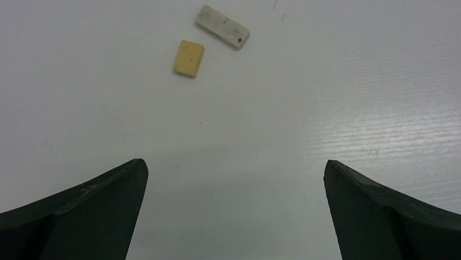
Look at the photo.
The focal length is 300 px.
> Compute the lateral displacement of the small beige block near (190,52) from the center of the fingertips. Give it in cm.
Should be 4.8 centimeters left.
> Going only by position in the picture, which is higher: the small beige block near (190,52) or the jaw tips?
In the picture, the small beige block near (190,52) appears higher than the jaw tips.
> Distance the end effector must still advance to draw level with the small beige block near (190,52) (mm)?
I'd say 162 millimeters.
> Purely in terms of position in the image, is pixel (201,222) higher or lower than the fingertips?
Pixel (201,222) is lower in the image.
